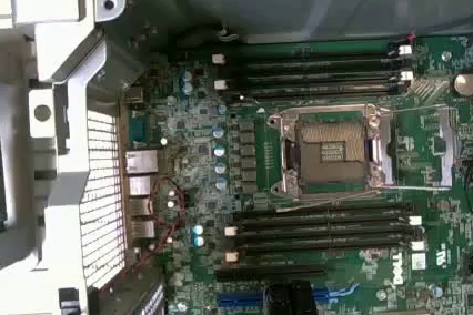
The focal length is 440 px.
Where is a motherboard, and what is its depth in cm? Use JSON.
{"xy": [284, 161], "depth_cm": 35.3}
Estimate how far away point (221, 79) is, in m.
0.345
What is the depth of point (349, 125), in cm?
35.6
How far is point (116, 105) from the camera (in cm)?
32.4
